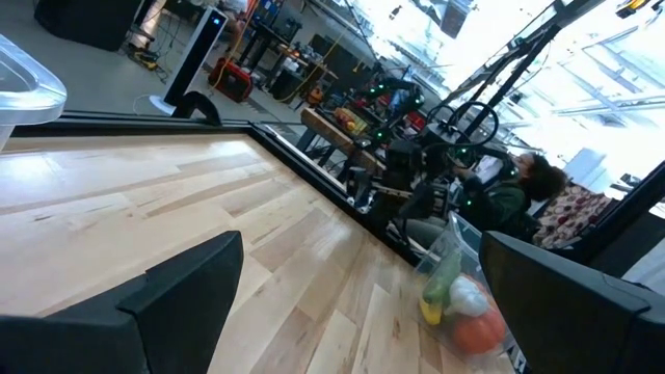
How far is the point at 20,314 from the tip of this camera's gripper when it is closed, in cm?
23.8

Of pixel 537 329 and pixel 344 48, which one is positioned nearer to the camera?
pixel 537 329

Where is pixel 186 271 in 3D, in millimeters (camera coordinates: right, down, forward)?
(-33, 19, 76)

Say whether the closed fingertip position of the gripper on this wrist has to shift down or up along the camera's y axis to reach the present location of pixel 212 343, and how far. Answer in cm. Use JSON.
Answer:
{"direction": "down", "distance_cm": 2.1}

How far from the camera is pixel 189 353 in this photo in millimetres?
77

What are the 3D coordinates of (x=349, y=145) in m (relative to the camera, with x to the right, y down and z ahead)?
(0.079, -0.231, 1.778)

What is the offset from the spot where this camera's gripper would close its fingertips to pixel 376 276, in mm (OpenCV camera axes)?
(63, 132, 475)

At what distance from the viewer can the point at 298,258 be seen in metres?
0.475

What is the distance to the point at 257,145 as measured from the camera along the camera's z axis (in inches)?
29.78

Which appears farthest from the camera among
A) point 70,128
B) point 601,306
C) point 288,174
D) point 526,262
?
point 288,174

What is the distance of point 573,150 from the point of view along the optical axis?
4594 mm

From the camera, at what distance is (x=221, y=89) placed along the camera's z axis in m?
4.340

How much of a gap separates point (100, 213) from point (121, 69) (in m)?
3.319

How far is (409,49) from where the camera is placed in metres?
4.923

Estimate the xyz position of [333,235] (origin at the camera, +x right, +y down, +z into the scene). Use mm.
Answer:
(-3, 83, 614)

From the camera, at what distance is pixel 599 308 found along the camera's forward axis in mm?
65

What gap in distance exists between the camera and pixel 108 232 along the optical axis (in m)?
0.304

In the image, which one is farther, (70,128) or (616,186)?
(616,186)

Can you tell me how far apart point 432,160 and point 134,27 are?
164.01 inches

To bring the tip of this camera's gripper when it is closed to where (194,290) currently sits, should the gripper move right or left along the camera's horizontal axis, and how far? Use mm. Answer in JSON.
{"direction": "left", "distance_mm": 43}

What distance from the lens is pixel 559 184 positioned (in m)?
2.016

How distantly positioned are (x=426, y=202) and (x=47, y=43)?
3.210 metres

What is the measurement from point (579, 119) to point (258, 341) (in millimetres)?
5522

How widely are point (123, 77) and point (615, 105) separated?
5506 mm

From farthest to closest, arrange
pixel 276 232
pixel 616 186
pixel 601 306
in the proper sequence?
pixel 616 186 > pixel 276 232 > pixel 601 306

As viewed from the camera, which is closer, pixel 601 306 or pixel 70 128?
pixel 601 306
